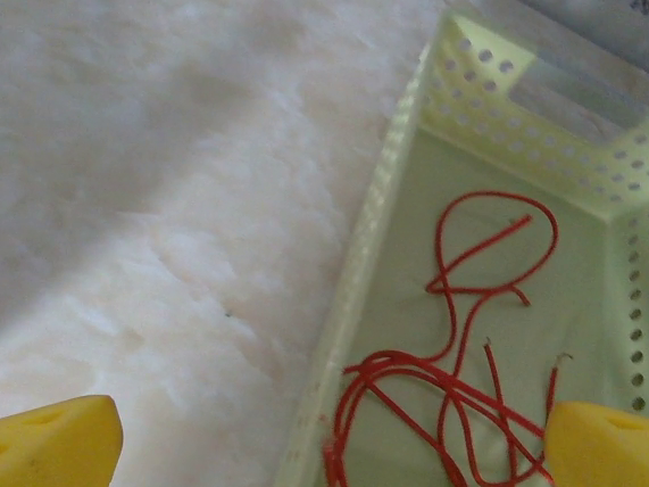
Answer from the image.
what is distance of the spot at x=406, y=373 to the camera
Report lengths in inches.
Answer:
Approximately 9.5 in.
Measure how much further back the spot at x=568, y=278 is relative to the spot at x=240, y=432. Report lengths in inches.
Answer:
Approximately 3.9 in.
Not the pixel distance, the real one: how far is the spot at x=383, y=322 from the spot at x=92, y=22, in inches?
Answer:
Approximately 10.1 in.
